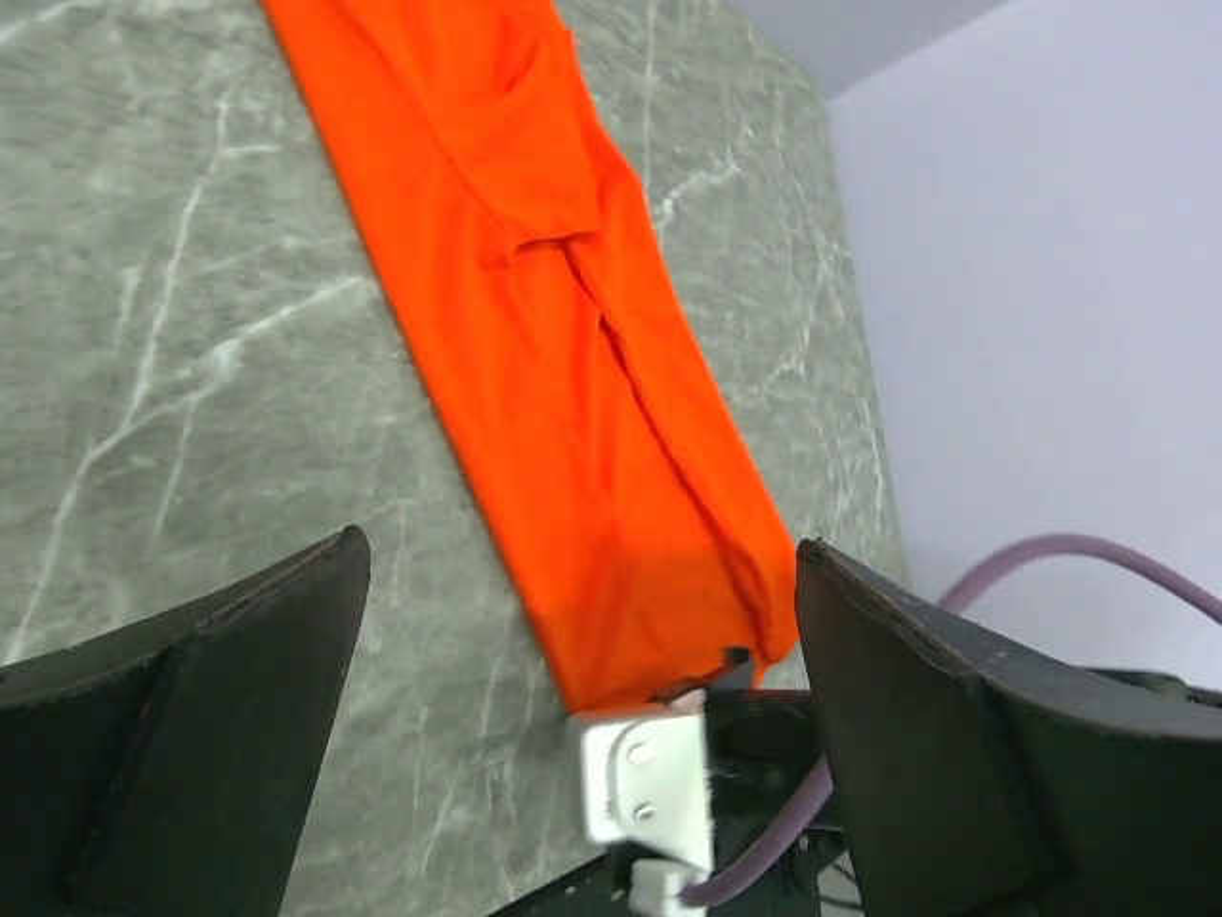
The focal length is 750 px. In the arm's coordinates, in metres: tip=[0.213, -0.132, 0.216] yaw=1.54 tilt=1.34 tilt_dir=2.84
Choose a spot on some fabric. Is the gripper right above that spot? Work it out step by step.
Fabric: pixel (499, 205)
Spot straight below the gripper: (186, 625)
Gap right in the picture ≈ 0.116 m
Gap up in the picture ≈ 0.250 m
Picture right, in the arm's axes = (cos(yaw), sin(yaw)) = (cos(1.54), sin(1.54)) = (0.031, 1.000)
Picture up, in the arm's axes = (-sin(yaw), cos(yaw)) = (-1.000, 0.031)
Move = gap right · picture right + gap up · picture up = 0.116 · (0.031, 1.000) + 0.250 · (-1.000, 0.031) = (-0.246, 0.124) m
Target = tip + move = (0.213, -0.132) + (-0.246, 0.124) = (-0.033, -0.008) m
Distance to move = √((-0.246)² + 0.124²) = 0.275 m
Lined up (within 0.02 m)? 0.275 ≥ 0.02, so no
